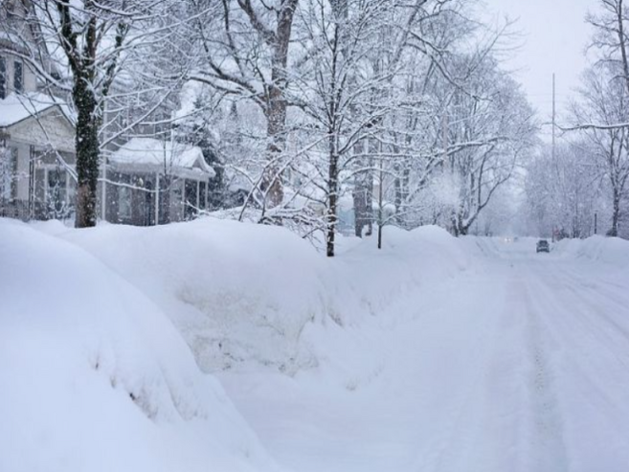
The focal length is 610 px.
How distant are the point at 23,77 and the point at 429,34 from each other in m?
16.4

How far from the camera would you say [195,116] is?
1992 centimetres

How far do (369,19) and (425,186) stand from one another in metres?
20.0

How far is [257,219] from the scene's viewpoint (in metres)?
11.4

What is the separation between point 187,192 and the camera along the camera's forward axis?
37.0m

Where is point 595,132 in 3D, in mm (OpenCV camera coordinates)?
(20240, -7436, 43324)

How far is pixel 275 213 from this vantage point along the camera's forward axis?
10988mm

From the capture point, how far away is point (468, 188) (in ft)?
134

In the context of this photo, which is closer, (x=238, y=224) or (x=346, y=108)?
(x=238, y=224)

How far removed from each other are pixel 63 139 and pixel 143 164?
164 inches

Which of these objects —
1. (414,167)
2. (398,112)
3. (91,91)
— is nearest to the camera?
(91,91)

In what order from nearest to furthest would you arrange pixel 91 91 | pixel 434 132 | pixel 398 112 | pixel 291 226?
pixel 91 91
pixel 291 226
pixel 398 112
pixel 434 132

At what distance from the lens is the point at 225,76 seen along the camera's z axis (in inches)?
636

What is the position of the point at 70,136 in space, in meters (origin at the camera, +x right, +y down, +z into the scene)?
(-11.13, -4.54, 27.84)

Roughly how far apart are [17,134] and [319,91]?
48.1ft

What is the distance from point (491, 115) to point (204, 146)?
689 inches

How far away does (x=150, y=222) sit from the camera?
106 ft

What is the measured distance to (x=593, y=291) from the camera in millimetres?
17598

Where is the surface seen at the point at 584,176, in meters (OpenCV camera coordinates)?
(27.42, -6.03, 61.22)

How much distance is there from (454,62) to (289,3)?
1065cm

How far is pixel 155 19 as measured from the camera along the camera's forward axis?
10833 mm

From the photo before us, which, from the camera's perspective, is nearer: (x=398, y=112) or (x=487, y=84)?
(x=398, y=112)

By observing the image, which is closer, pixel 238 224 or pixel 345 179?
pixel 238 224
